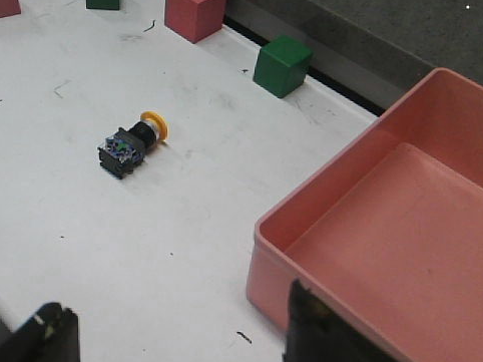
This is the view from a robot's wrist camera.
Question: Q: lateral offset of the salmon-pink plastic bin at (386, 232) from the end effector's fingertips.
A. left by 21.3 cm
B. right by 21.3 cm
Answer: B

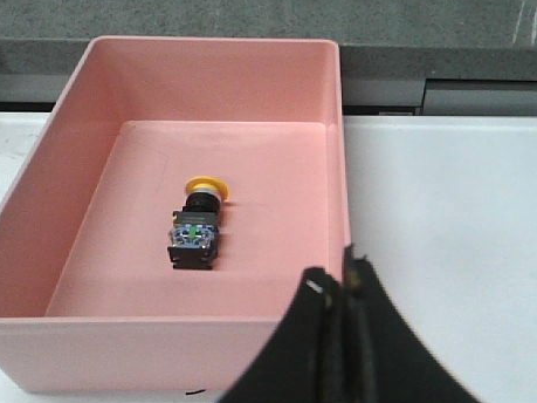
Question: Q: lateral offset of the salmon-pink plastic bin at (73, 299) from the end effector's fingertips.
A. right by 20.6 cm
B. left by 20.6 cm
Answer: B

